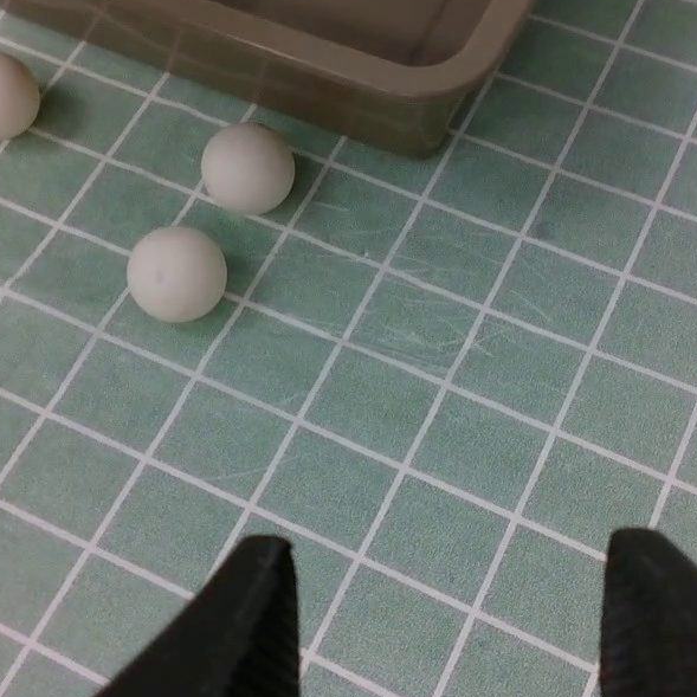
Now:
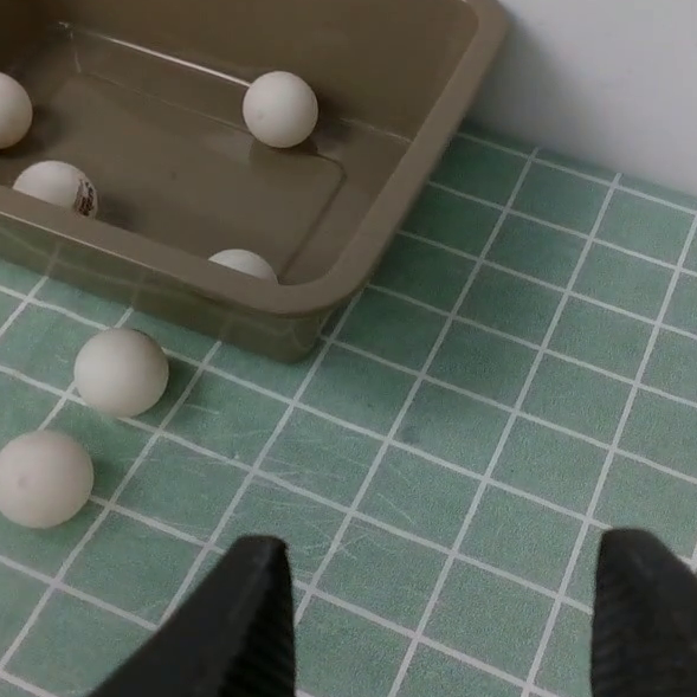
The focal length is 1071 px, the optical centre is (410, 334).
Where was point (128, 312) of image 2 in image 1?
[251, 108]
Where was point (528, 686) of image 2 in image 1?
[670, 480]
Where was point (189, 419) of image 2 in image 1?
[317, 217]
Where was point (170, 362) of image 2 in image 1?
[296, 159]
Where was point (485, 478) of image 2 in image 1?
[624, 274]
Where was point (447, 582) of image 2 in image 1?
[585, 378]
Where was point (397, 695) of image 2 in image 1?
[535, 486]
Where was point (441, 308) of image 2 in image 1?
[577, 97]
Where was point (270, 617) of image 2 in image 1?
on the gripper
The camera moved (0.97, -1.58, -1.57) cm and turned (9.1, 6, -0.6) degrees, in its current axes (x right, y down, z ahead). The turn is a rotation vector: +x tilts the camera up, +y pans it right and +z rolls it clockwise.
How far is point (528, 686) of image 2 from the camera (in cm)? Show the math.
Match in image 1: (670, 480)
Lens distortion: small
Corrected for the turn = (670, 480) rotated by (-9.1, -6, 0.6) degrees = (558, 656)
Disparity in x = 558 − 528 = 30 px
Pixels from centre = 558 − 410 = 148 px
Depth = (focal length × move right − pixels from centre × move ahead) ÷ disparity = (1071 × 0.97 − 148 × (-1.57)) ÷ 30 = (1038.87 − (-232.36)) ÷ 30 = 1271.23 ÷ 30 = 42.4 cm
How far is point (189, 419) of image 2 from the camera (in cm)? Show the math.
Match in image 1: (317, 217)
Lens distortion: small
Corrected for the turn = (317, 217) rotated by (-9.1, -6, 0.6) degrees = (203, 386)
Disparity in y = 386 − 419 = -33 px
Pixels from centre = 386 − 334 = 52 px
Depth = (focal length × move down − pixels from centre × move ahead) ÷ disparity = (1071 × (-1.58) − 52 × (-1.57)) ÷ (-33) = (-1692.18 − (-81.64)) ÷ (-33) = -1610.54 ÷ (-33) = 48.8 cm
